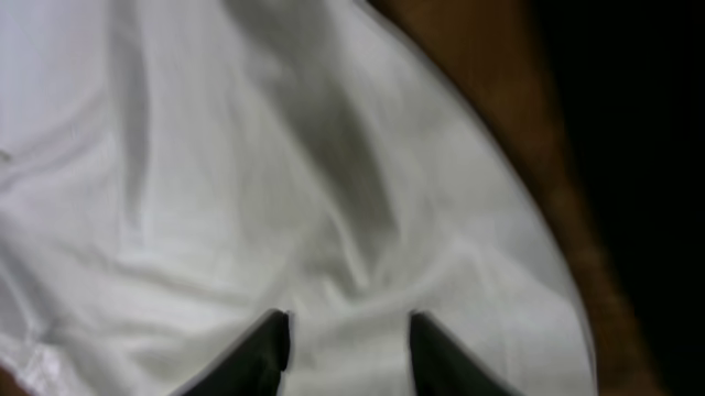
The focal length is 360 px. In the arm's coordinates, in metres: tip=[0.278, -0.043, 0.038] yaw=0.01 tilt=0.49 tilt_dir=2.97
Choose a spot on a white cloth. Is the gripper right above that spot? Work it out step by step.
White cloth: pixel (253, 168)
Spot straight below the gripper: (411, 248)
Offset right in the picture ~ -0.078 m
Offset up in the picture ~ 0.021 m
Picture right, in the arm's axes = (cos(yaw), sin(yaw)) = (cos(0.01), sin(0.01)) = (1.000, 0.010)
Picture up, in the arm's axes = (-sin(yaw), cos(yaw)) = (-0.010, 1.000)
Move = offset right * picture right + offset up * picture up = -0.078 * (1.000, 0.010) + 0.021 * (-0.010, 1.000) = (-0.078, 0.020) m
Target = tip + move = (0.278, -0.043) + (-0.078, 0.020) = (0.200, -0.023) m
Length of the move = sqrt((-0.078)**2 + 0.020**2) = 0.081 m
Lined up (within 0.02 m)? 0.081 >= 0.02, so no
